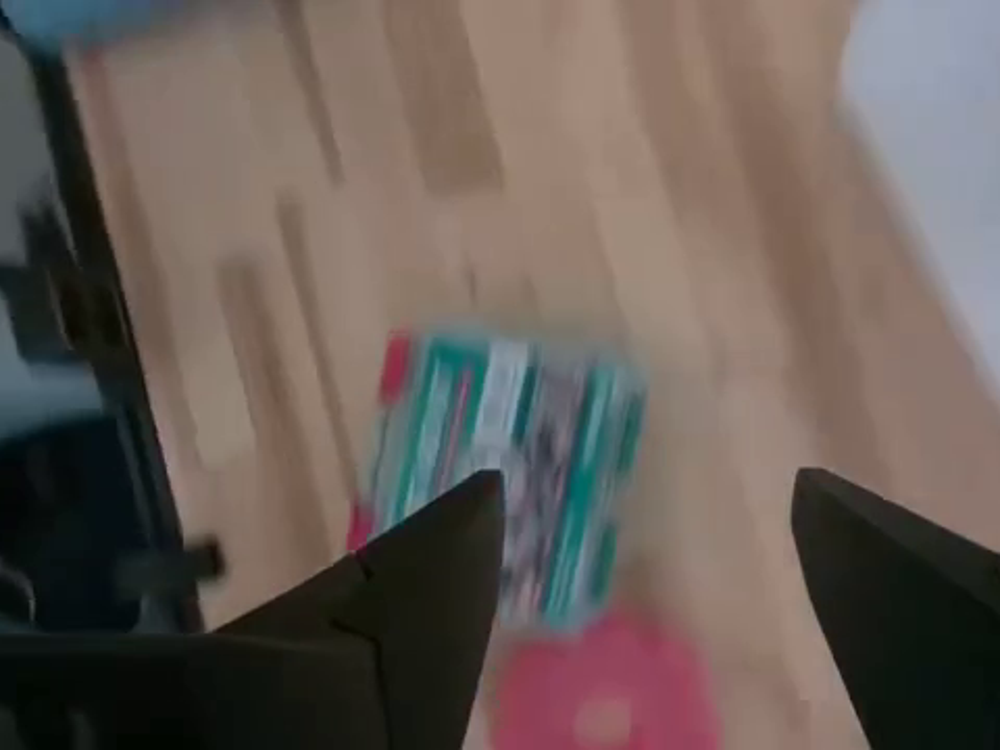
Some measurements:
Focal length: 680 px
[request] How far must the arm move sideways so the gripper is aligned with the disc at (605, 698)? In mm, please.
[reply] left 1 mm
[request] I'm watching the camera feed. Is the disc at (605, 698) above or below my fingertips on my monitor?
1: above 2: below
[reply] 2
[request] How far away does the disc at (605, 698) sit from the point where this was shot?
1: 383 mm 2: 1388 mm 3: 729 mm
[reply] 1
